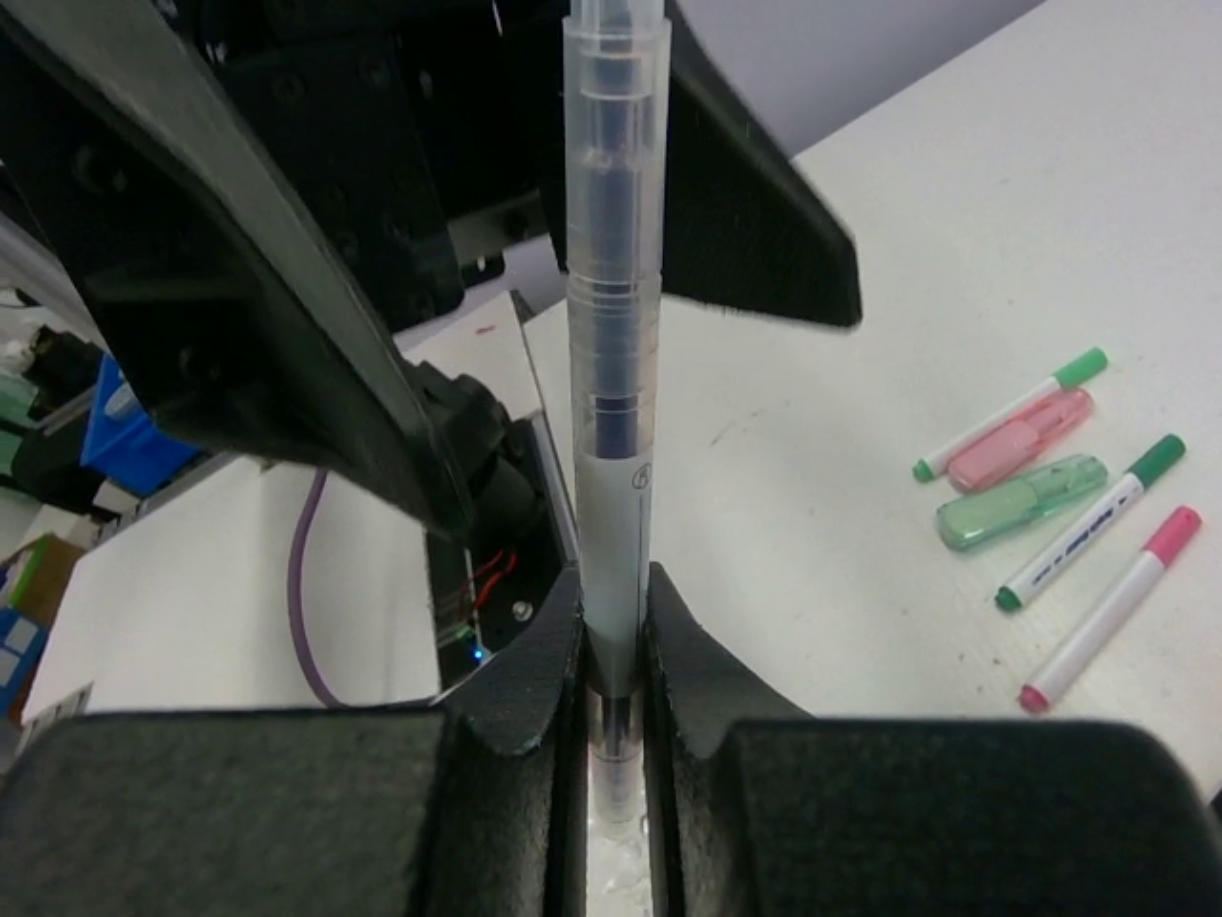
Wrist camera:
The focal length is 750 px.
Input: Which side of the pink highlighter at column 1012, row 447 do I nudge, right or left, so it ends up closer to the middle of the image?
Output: right
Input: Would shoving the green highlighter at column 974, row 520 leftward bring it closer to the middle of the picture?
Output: yes
